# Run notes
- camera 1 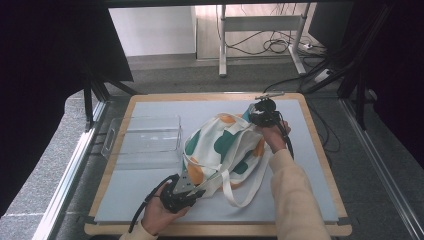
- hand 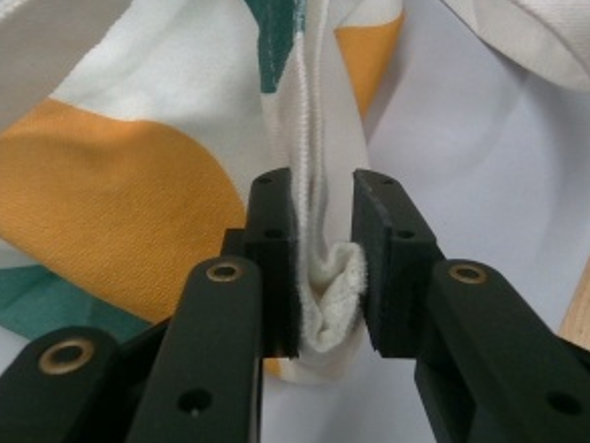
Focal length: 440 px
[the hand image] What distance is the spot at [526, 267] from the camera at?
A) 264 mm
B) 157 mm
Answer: B)
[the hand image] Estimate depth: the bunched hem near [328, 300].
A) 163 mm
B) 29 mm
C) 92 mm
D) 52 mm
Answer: C)
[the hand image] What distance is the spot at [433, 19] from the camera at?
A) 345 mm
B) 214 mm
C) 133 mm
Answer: B)
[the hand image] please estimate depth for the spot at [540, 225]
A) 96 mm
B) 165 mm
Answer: B)
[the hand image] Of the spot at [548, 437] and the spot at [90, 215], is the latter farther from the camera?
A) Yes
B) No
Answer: A)
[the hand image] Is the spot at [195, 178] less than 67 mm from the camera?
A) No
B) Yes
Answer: A)
